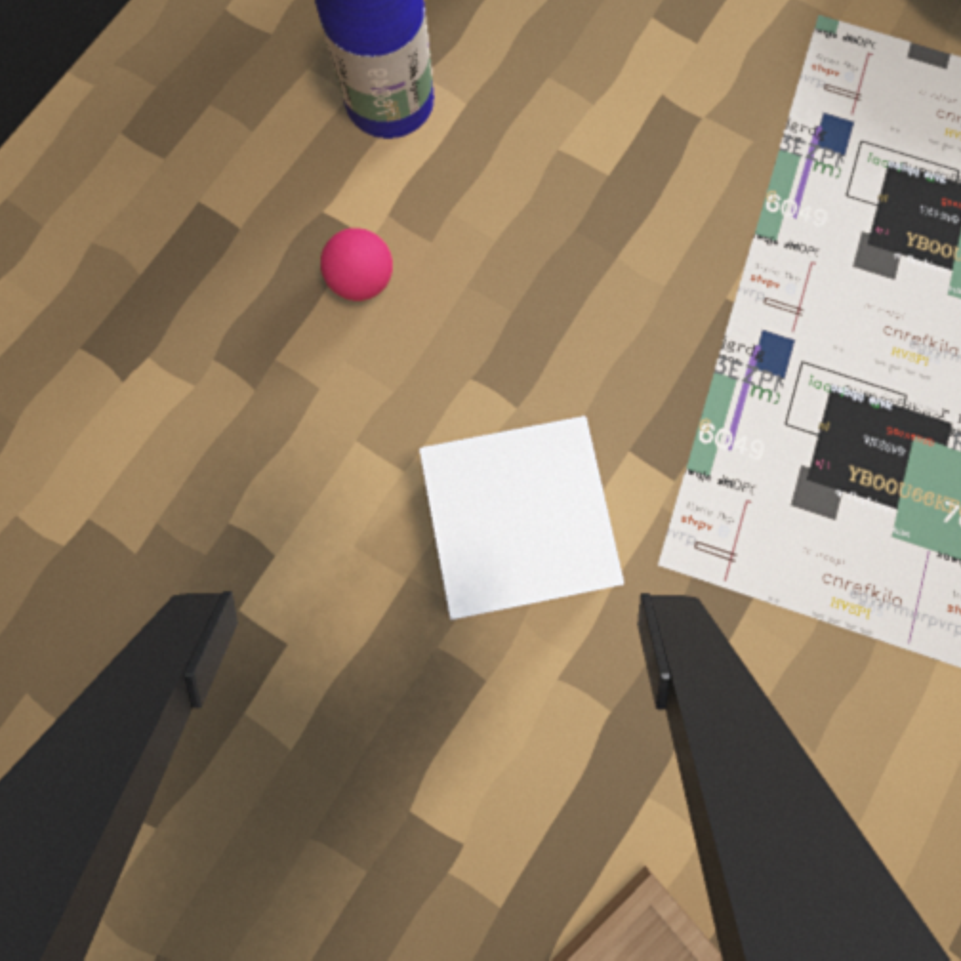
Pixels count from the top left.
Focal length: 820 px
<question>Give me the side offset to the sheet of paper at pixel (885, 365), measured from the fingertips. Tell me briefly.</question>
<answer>About 19.0 centimetres to the right.</answer>
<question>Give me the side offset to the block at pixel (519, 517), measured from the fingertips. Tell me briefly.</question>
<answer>About 1.7 centimetres to the right.</answer>
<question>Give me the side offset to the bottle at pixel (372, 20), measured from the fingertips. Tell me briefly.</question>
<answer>About 4.1 centimetres to the left.</answer>
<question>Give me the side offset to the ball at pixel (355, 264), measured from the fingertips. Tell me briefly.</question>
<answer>About 5.3 centimetres to the left.</answer>
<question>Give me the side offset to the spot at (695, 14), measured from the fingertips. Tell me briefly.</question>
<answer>About 11.0 centimetres to the right.</answer>
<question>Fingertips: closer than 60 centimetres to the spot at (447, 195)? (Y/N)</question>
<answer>Y</answer>
